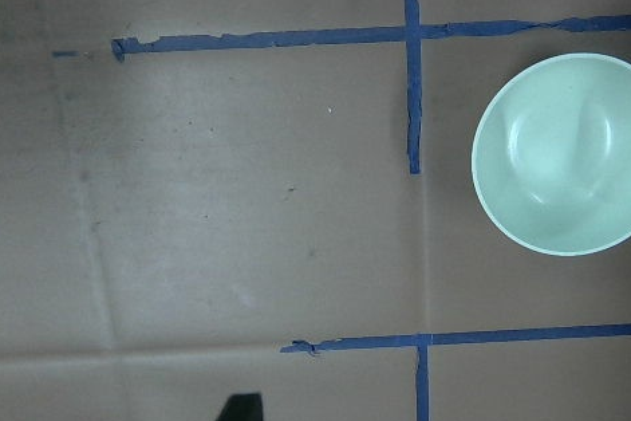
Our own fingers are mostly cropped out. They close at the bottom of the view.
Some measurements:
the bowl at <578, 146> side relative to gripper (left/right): right
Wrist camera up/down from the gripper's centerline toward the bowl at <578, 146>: up
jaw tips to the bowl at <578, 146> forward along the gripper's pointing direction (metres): 0.299
